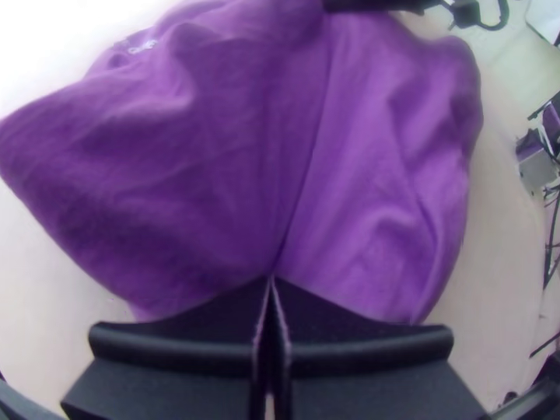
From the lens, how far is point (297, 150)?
0.436 feet

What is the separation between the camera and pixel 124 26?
0.162m

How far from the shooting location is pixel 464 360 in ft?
0.487

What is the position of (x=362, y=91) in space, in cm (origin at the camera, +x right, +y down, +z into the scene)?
(5.0, -7.1, 14.5)

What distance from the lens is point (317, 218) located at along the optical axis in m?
0.126

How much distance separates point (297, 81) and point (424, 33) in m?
0.342

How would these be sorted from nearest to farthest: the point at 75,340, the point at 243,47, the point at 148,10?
the point at 75,340
the point at 243,47
the point at 148,10

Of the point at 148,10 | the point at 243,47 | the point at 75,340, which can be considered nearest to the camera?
the point at 75,340

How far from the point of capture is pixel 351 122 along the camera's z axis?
5.50 inches

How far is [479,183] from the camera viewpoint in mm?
215

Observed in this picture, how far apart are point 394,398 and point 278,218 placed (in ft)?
0.320

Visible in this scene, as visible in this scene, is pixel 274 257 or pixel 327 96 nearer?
pixel 274 257

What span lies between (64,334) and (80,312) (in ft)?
0.056

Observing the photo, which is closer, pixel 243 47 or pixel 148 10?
pixel 243 47

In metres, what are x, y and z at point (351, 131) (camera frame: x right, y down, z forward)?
(0.039, -0.042, 0.138)

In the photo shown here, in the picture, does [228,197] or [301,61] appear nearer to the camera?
[228,197]

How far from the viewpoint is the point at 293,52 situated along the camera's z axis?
145 millimetres

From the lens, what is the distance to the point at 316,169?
13.3 cm

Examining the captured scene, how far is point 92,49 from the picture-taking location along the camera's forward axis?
14.7 centimetres

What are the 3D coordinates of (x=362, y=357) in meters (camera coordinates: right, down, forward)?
(0.013, 0.023, 0.037)

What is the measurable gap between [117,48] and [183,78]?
2.99 inches

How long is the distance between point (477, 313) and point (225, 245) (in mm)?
206

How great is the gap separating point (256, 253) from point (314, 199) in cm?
3.8
